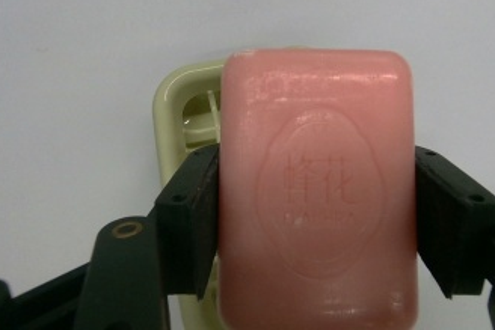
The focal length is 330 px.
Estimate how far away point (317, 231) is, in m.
0.079
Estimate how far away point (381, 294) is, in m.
0.079
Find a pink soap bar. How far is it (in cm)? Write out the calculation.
Position in the image: (317, 220)
Endpoints: (221, 189), (414, 189)
Size in the image = 414 - 221 = 193 px
Real size ≈ 4.9 cm
Depth = focal length * real size / size in the image = 330 * 4.9 / 193 = 8.4 cm
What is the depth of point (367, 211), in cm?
8.0
